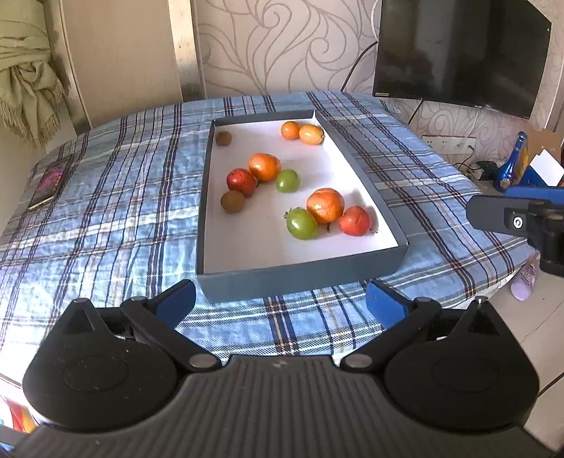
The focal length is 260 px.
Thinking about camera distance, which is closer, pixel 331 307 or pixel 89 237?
pixel 331 307

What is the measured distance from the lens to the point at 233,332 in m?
0.19

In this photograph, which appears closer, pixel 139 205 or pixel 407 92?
pixel 139 205

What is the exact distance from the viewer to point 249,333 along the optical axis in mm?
192

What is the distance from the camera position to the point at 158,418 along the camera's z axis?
0.118 ft

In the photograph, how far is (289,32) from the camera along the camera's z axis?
0.55m

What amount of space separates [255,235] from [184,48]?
1.663 feet

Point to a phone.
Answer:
(49, 185)

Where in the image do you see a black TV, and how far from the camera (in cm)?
(457, 53), 54.0 cm

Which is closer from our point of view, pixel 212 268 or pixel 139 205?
pixel 212 268

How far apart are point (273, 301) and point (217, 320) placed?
49mm

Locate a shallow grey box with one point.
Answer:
[299, 277]

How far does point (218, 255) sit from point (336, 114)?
387 mm

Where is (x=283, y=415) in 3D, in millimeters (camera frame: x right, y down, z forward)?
(0, 37, 41)

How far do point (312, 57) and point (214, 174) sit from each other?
502 millimetres

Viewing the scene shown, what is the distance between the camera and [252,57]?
587 mm

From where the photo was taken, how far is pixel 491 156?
981 mm

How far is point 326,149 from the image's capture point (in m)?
0.38

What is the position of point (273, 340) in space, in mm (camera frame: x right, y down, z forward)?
(-6, 91, 187)

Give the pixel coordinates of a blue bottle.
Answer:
(509, 166)

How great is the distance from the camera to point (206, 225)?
0.875ft
